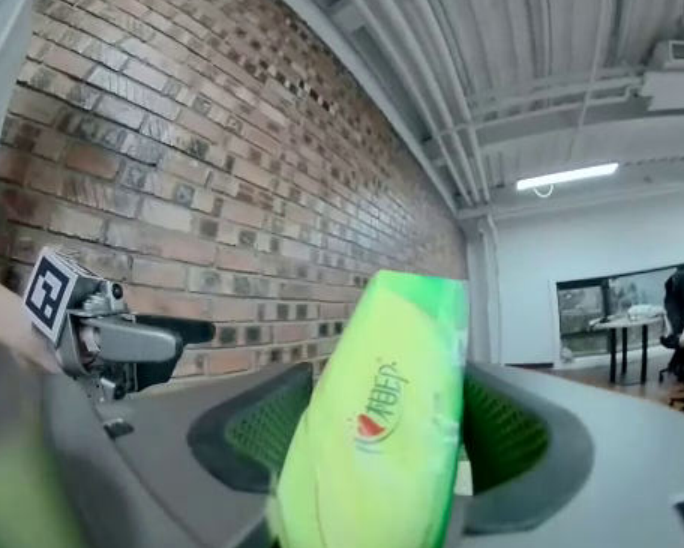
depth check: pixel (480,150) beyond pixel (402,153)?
yes
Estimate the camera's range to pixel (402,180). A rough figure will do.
1.5 metres
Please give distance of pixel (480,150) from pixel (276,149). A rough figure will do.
2.2 metres
